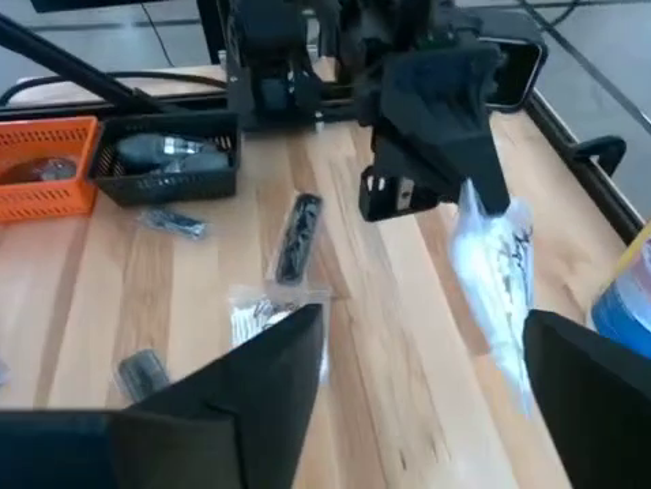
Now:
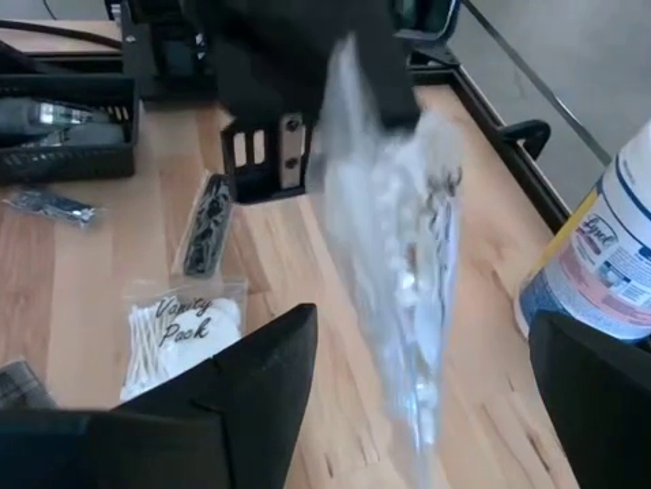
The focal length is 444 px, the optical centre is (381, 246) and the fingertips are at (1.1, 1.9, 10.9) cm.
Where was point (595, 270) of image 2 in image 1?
out of view
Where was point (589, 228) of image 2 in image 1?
out of view
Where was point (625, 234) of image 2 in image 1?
out of view
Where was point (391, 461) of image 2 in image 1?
[462, 460]
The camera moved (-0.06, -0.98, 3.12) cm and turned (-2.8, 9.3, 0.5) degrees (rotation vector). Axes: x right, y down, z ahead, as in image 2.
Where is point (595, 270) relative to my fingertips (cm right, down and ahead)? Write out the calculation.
In image 1: out of view, so can't triangulate
Depth by eye ≈ 31.6 cm
Right of the camera ≈ 15.4 cm
Down from the camera ≈ 1.7 cm
Offset = (right, down, depth) − fingertips = (15.4, 1.7, 31.6) − (1.1, 1.9, 10.9) = (14.3, -0.2, 20.7) cm
Would the fingertips close on that exact spot? no
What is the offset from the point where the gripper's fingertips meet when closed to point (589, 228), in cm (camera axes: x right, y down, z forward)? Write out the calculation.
In image 1: out of view, so can't triangulate
Depth by eye ≈ 31.7 cm
Right of the camera = (x − centre x) × depth ÷ focal length = (589 − 381) × 31.7 ÷ 444 = 14.9 cm
Down from the camera = (y − centre y) × depth ÷ focal length = (228 − 246) × 31.7 ÷ 444 = -1.3 cm
Offset = (right, down, depth) − fingertips = (14.9, -1.3, 31.7) − (1.1, 1.9, 10.9) = (13.8, -3.2, 20.8) cm
Would the fingertips close on that exact spot? no
